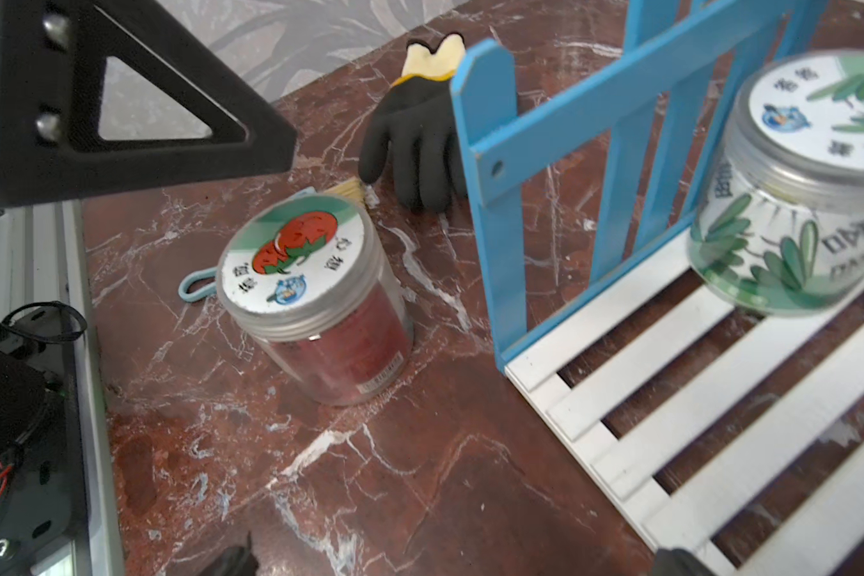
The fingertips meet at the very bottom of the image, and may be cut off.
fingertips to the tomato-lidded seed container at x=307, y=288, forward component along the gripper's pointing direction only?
Around 124 mm
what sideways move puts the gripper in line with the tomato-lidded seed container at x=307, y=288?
Left by 70 mm
